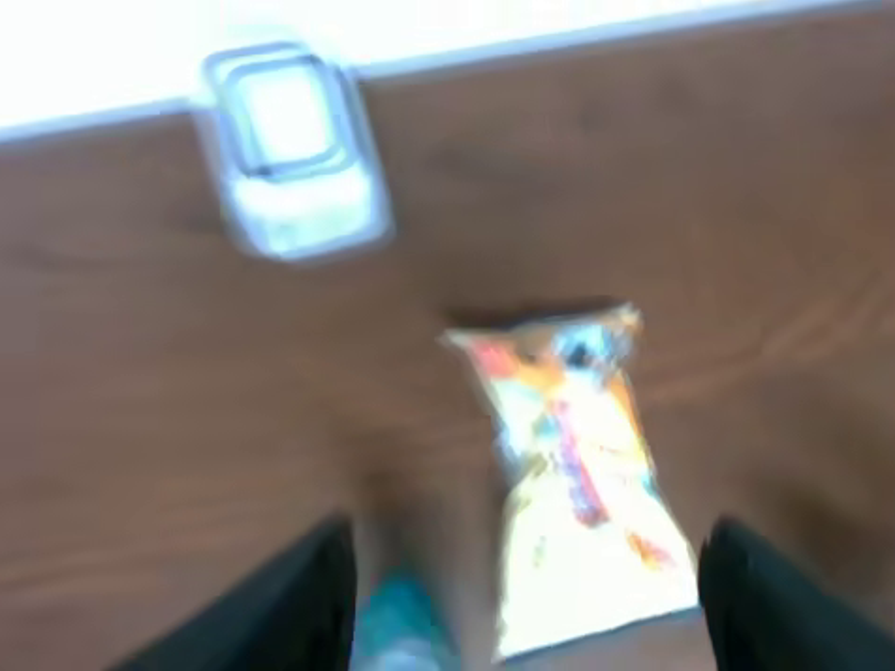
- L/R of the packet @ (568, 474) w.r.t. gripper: right
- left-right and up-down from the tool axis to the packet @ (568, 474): 1.1 in right and 6.8 in down
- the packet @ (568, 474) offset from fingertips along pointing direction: 9.1 in
